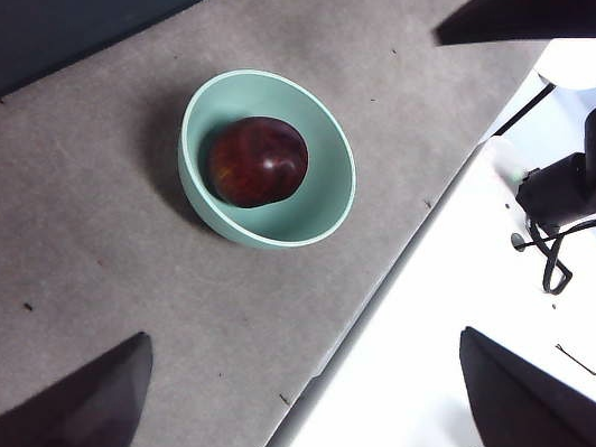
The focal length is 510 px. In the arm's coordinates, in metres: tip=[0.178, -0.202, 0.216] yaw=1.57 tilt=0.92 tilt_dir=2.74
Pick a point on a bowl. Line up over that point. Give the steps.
Bowl: pixel (327, 193)
Going straight down, the gripper lands at: (149, 419)
Gap right in the image: about 0.096 m
Gap up in the image: about 0.150 m
Image right, in the arm's axes = (cos(yaw), sin(yaw)) = (cos(1.57), sin(1.57)) = (0.001, 1.000)
Image up, in the arm's axes = (-sin(yaw), cos(yaw)) = (-1.000, 0.001)
Move = gap right * image right + gap up * image up = 0.096 * (0.001, 1.000) + 0.150 * (-1.000, 0.001) = (-0.150, 0.096) m
New position = tip + move = (0.178, -0.202) + (-0.150, 0.096) = (0.028, -0.106) m
Distance to move = sqrt((-0.150)^2 + 0.096^2) = 0.178 m
Lined up already (within 0.02 m)? 0.178 >= 0.02, so no
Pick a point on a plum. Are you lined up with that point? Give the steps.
Plum: pixel (255, 163)
Going straight down, the gripper lands at: (149, 419)
Gap right in the image: about 0.033 m
Gap up in the image: about 0.143 m
Image right, in the arm's axes = (cos(yaw), sin(yaw)) = (cos(1.57), sin(1.57)) = (0.001, 1.000)
Image up, in the arm's axes = (-sin(yaw), cos(yaw)) = (-1.000, 0.001)
Move = gap right * image right + gap up * image up = 0.033 * (0.001, 1.000) + 0.143 * (-1.000, 0.001) = (-0.143, 0.033) m
New position = tip + move = (0.178, -0.202) + (-0.143, 0.033) = (0.035, -0.169) m
Distance to move = sqrt((-0.143)^2 + 0.033^2) = 0.147 m
Lined up (within 0.02 m)? 0.147 >= 0.02, so no
